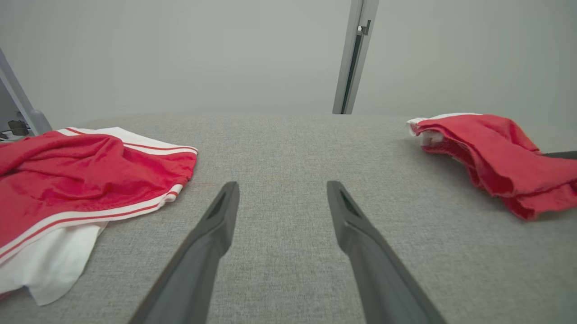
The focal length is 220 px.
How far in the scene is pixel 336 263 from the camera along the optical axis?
0.514 ft

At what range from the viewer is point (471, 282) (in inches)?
5.89

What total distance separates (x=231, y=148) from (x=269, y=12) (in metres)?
0.463

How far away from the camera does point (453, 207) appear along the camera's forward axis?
20.4cm

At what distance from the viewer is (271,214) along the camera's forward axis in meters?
0.189

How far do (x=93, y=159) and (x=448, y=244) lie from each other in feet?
1.004

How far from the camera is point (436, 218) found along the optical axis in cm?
19.2

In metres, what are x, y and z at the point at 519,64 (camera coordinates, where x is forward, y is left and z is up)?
(0.622, -0.688, 0.322)

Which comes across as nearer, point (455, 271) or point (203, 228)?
point (203, 228)

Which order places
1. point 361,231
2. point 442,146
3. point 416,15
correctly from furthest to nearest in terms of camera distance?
point 416,15 > point 442,146 > point 361,231

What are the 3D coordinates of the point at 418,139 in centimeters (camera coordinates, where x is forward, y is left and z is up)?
(31.4, -18.5, 4.6)

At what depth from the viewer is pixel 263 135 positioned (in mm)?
307

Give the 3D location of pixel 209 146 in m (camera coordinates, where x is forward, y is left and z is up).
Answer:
(0.274, 0.099, 0.031)

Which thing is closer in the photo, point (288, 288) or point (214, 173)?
point (288, 288)

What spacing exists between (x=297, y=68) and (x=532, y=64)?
708 mm

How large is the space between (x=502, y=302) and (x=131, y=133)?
1.213 feet

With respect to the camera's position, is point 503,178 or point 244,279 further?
point 503,178

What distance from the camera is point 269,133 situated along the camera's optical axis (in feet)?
1.019

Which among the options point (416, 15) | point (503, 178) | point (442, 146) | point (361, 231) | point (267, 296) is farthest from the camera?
point (416, 15)

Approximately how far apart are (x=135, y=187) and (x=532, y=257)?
334 millimetres

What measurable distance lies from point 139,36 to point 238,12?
0.268 m

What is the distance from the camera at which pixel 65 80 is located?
0.605 metres

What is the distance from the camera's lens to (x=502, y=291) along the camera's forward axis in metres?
0.146
